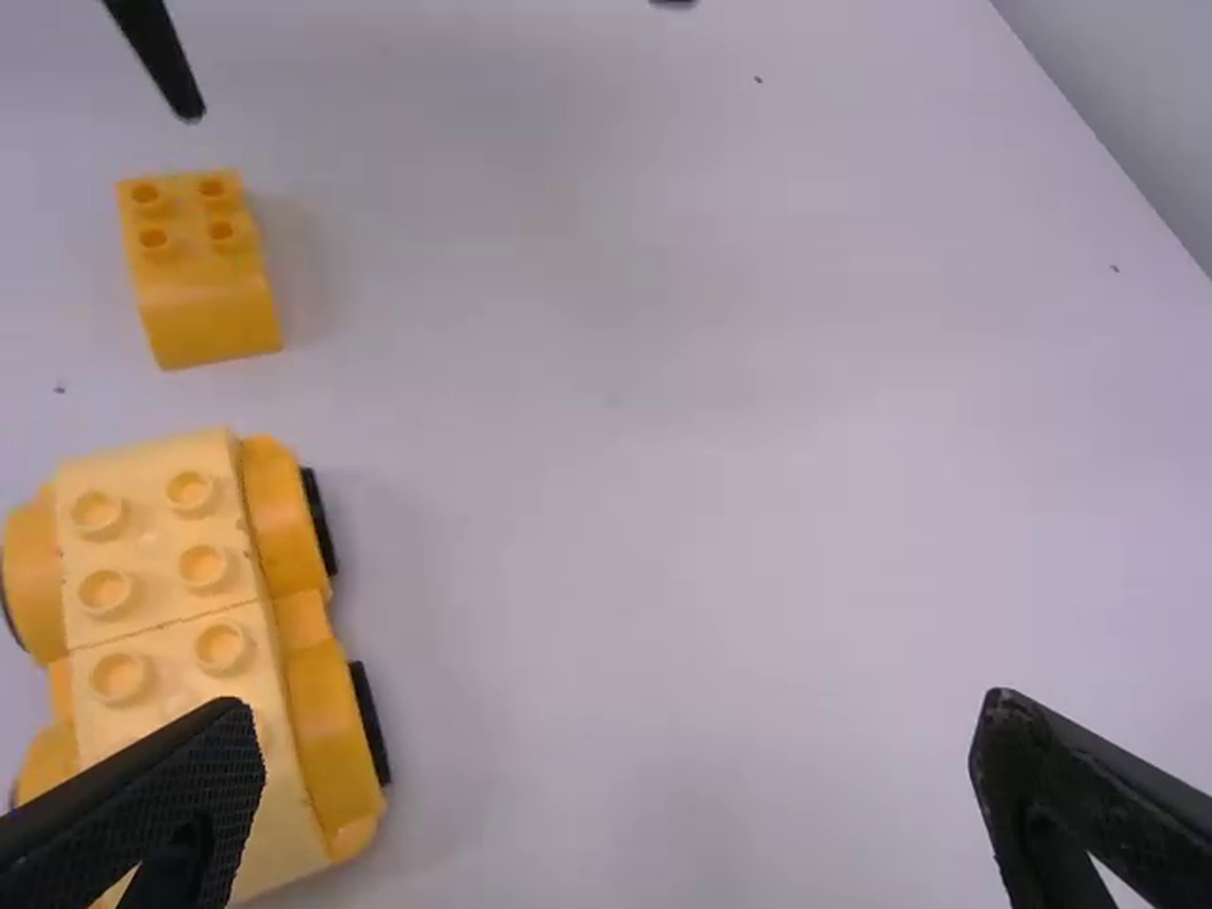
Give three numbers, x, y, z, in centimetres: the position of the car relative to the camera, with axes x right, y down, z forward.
(-7.5, 3.0, 13.3)
